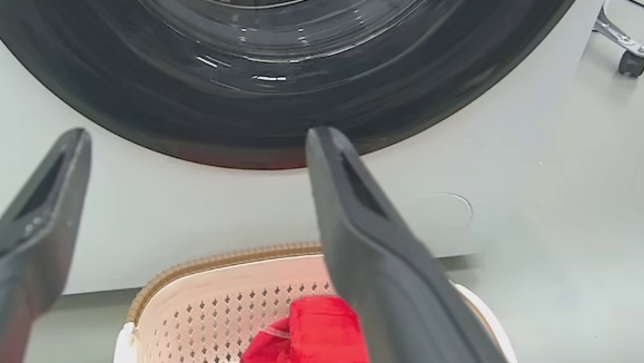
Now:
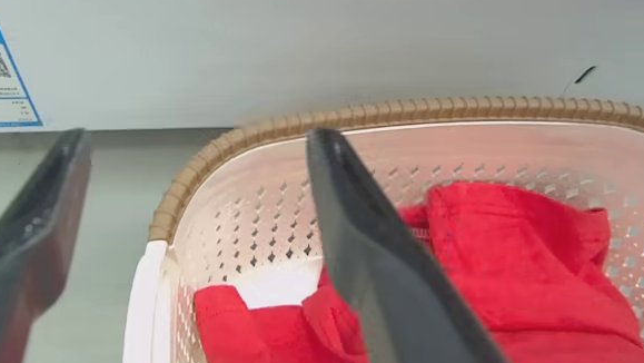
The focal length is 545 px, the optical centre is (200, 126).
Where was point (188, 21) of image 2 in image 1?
[194, 183]
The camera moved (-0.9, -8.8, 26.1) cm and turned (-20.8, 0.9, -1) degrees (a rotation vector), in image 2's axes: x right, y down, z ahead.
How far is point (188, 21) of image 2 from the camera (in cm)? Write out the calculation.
Same point in image 1: (194, 183)
Lens distortion: small
Corrected for the turn = (194, 183) rotated by (20.8, -0.9, 1) degrees = (186, -18)
Parallax in y = -18 − 21 = -39 px
Pixels from centre = -18 − 126 = -144 px
Depth = (focal length × move down − pixels from centre × move ahead) / parallax = (545 × (-8.8) − (-144) × 26.1) / (-39) = (-4796 − (-3758.4)) / (-39) = -1037.6 / (-39) = 26.6 cm
